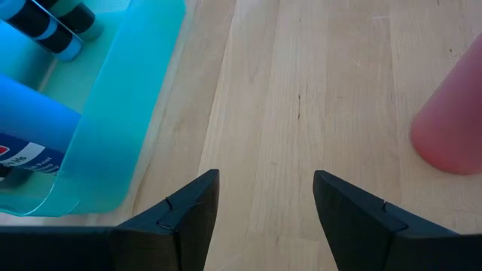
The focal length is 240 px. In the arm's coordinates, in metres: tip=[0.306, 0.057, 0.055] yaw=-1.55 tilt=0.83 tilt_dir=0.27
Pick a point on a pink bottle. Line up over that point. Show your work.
Pink bottle: pixel (446, 135)
Spot straight below the gripper: (283, 205)
Gap right in the image ≈ 0.091 m
Gap up in the image ≈ 0.026 m
Image right, in the arm's axes = (cos(yaw), sin(yaw)) = (cos(-1.55), sin(-1.55)) = (0.021, -1.000)
Image up, in the arm's axes = (-sin(yaw), cos(yaw)) = (1.000, 0.021)
Move = gap right × image right + gap up × image up = 0.091 × (0.021, -1.000) + 0.026 × (1.000, 0.021) = (0.028, -0.090) m
New position = tip + move = (0.306, 0.057) + (0.028, -0.090) = (0.334, -0.033) m
Length of the move = √(0.028² + (-0.090)²) = 0.094 m
Lined up to begin with (within 0.02 m)? 0.094 ≥ 0.02, so no
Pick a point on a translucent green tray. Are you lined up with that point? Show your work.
Translucent green tray: pixel (106, 83)
Spot straight below the gripper: (283, 205)
Gap right in the image ≈ -0.109 m
Gap up in the image ≈ 0.077 m
Image right, in the arm's axes = (cos(yaw), sin(yaw)) = (cos(-1.55), sin(-1.55)) = (0.021, -1.000)
Image up, in the arm's axes = (-sin(yaw), cos(yaw)) = (1.000, 0.021)
Move = gap right × image right + gap up × image up = -0.109 × (0.021, -1.000) + 0.077 × (1.000, 0.021) = (0.075, 0.111) m
New position = tip + move = (0.306, 0.057) + (0.075, 0.111) = (0.381, 0.168) m
Length of the move = √(0.075² + 0.111²) = 0.134 m
Lined up (within 0.02 m)? 0.134 ≥ 0.02, so no
